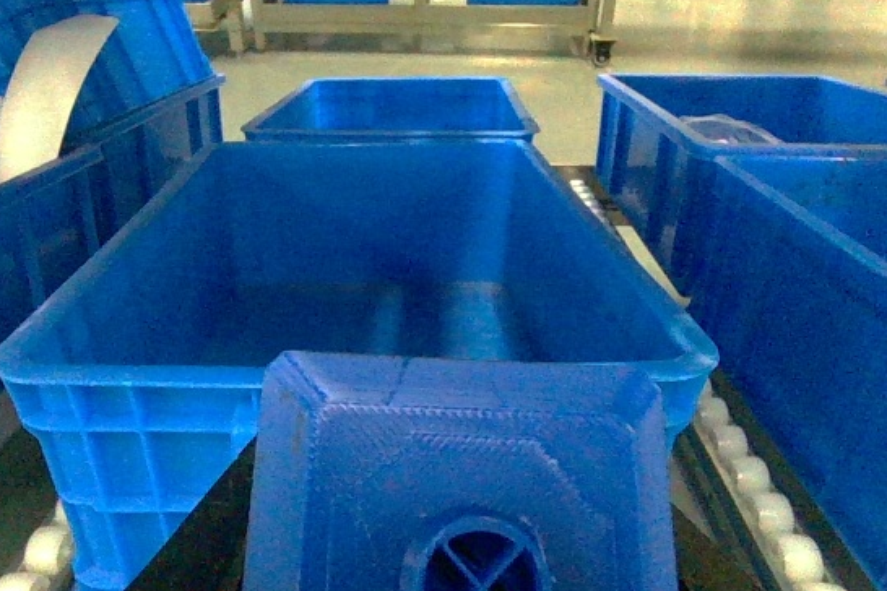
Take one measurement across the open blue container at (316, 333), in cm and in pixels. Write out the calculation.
Real span: about 33.6 cm
Edge pixels: (21, 421), (621, 243)
Span in the image = sqrt((621 - 21)^2 + (421 - 243)^2) = 626 px
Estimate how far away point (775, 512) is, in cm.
42.5
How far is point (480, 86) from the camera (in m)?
1.042
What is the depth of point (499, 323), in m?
0.637
